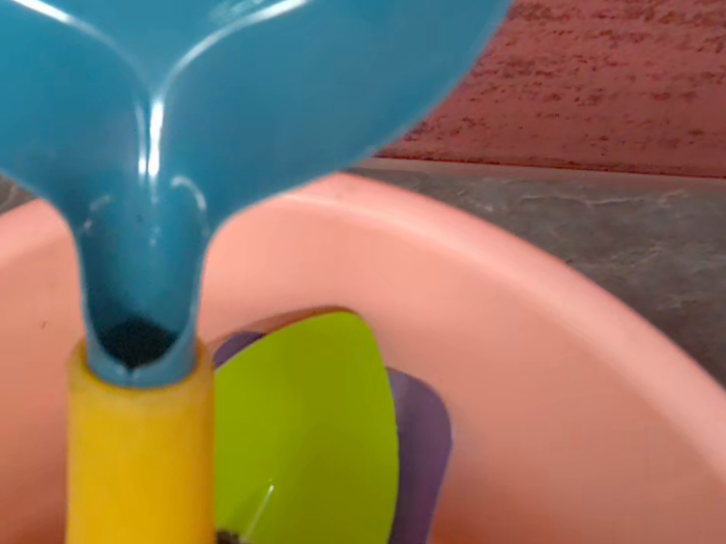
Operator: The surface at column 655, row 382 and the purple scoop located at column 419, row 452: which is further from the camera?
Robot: purple scoop located at column 419, row 452
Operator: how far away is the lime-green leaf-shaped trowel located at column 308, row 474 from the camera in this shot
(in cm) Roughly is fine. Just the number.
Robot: 20
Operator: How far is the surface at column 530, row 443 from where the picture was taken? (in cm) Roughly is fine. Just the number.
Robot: 19
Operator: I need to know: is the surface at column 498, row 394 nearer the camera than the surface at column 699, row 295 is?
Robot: Yep
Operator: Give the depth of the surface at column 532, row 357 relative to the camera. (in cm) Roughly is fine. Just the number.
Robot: 18
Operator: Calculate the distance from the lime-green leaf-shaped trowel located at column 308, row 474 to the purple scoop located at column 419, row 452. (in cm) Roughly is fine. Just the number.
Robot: 3
